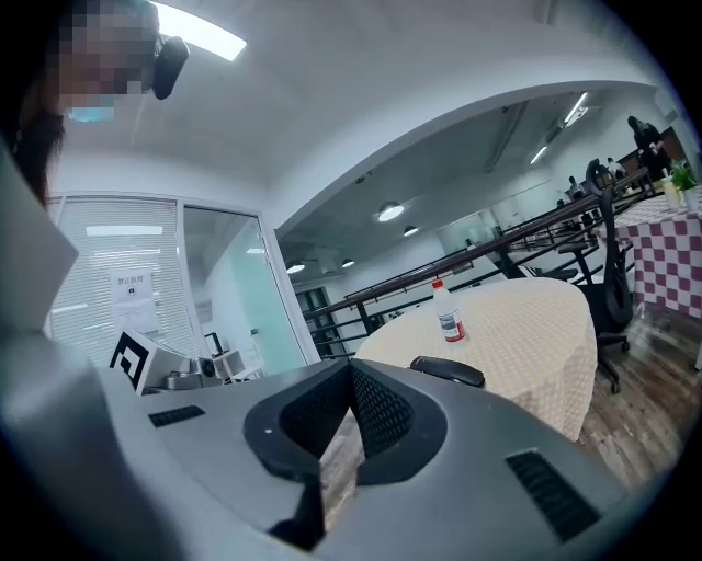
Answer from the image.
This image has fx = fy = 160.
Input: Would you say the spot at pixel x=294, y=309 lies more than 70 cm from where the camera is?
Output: Yep.
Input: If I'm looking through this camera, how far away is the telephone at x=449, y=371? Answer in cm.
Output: 30.7 cm.
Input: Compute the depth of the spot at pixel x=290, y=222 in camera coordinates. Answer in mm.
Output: 2022 mm.
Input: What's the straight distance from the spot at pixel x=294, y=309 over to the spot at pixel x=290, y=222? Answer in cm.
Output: 110.6 cm.
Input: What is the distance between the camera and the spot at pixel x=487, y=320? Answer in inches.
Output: 20.0 in.
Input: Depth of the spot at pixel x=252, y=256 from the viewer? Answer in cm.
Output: 190.7 cm.
